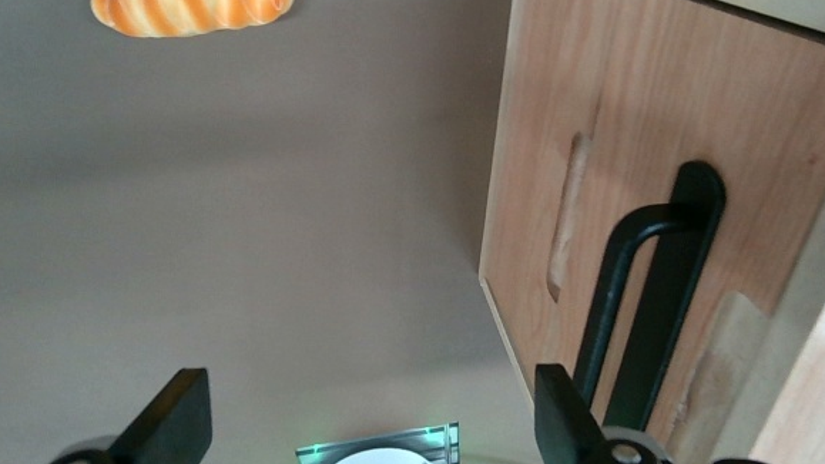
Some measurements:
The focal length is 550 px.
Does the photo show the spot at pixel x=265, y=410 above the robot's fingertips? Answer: No.
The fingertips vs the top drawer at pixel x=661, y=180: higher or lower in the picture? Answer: In the picture, the fingertips appear lower than the top drawer at pixel x=661, y=180.
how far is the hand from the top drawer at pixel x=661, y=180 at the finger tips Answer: Around 17 centimeters, I'd say.
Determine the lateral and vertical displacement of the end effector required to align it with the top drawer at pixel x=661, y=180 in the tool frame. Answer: Shift 13 centimeters to the right and 3 centimeters up.
